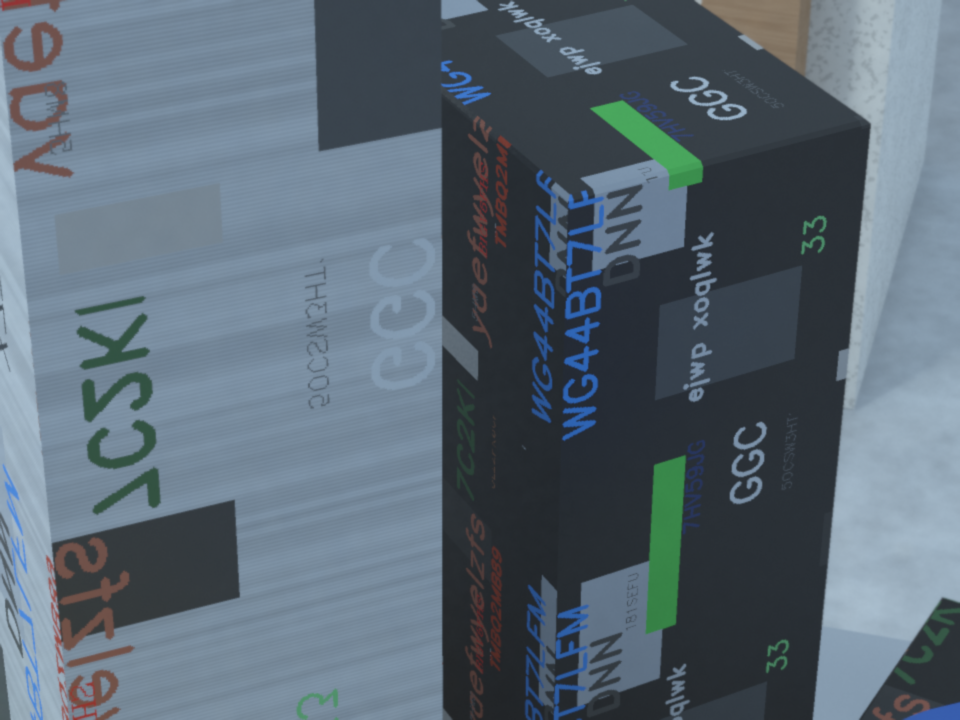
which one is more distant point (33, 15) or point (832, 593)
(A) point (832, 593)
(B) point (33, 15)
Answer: A
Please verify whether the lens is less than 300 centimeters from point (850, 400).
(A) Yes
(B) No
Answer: A
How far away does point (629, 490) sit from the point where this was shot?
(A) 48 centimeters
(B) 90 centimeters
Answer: A
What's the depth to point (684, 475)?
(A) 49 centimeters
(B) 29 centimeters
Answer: A
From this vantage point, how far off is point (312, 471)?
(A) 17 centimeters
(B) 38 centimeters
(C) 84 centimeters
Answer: B
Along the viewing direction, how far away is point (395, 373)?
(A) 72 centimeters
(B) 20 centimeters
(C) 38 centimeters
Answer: C
